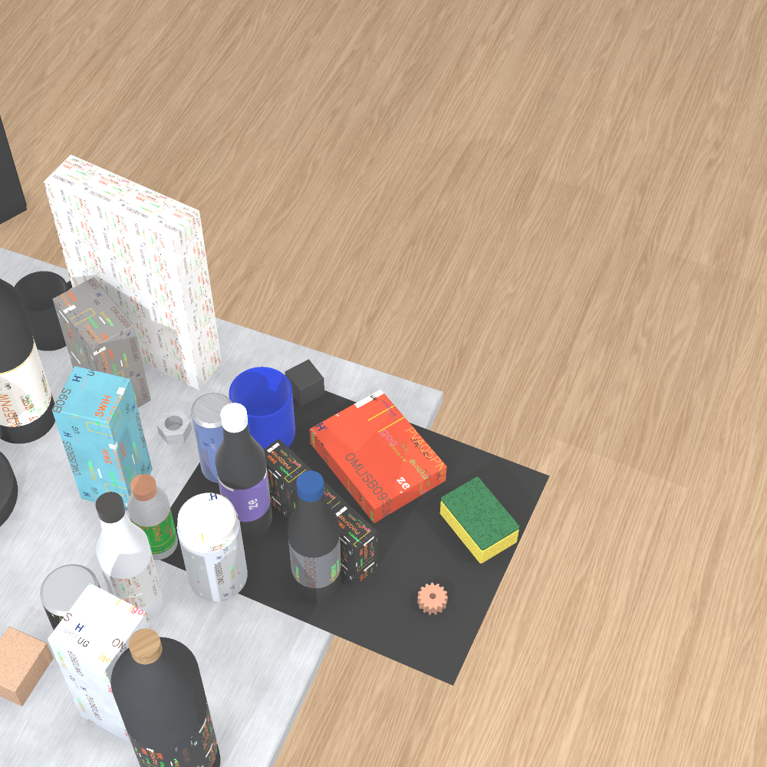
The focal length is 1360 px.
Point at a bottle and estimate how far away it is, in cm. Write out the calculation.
Location: (243, 472)
Endpoints: (217, 473), (266, 467)
Apparent size = sqrt((266 - 217)^2 + (473 - 467)^2) = 49 px
Actual size ≈ 5.9 cm
Depth = focal length * actual size / apparent size = 1360 * 5.9 / 49 = 163.8 cm
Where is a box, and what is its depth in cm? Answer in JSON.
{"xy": [100, 335], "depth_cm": 170.2}
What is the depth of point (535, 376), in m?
2.685
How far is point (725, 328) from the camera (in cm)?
275.9
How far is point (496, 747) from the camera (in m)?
2.233
